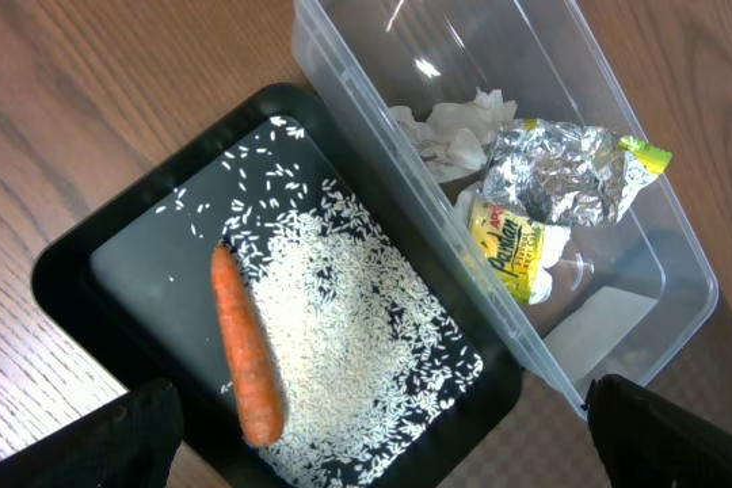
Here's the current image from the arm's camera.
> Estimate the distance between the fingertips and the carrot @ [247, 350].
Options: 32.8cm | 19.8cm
19.8cm
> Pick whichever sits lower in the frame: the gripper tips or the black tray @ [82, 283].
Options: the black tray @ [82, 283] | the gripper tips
the gripper tips
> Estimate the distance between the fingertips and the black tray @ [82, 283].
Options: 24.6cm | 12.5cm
24.6cm
